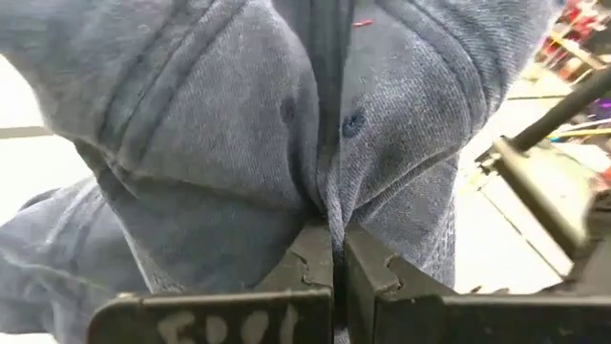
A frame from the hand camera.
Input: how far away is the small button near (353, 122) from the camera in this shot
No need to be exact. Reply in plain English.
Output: In this image, the depth of the small button near (353, 122) is roughly 93 mm.
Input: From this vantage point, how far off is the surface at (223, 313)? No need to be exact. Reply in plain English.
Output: From the viewpoint of this photo, the surface at (223, 313) is 35 mm away.
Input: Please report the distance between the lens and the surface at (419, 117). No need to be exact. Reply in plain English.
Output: The range from the camera to the surface at (419, 117) is 93 mm.
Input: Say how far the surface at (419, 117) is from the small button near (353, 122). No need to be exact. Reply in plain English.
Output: The distance from the surface at (419, 117) to the small button near (353, 122) is 20 mm.
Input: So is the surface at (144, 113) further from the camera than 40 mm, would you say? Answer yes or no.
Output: Yes
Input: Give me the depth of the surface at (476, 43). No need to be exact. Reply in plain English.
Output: The estimated depth of the surface at (476, 43) from the camera is 95 mm.
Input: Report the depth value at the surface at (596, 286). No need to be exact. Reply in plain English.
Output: The surface at (596, 286) is at a depth of 407 mm.
